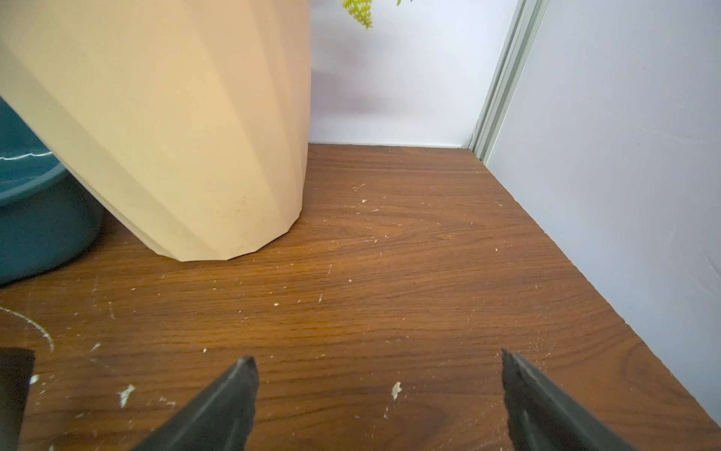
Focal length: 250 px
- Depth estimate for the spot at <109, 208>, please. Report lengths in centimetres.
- 18.3 cm
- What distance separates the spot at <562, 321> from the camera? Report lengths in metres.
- 0.217 m
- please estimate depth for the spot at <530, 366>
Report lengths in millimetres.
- 86 mm
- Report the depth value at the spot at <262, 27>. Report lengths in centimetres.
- 14.1 cm
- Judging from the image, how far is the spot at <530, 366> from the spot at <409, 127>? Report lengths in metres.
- 0.424 m
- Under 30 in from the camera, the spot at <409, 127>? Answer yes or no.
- yes
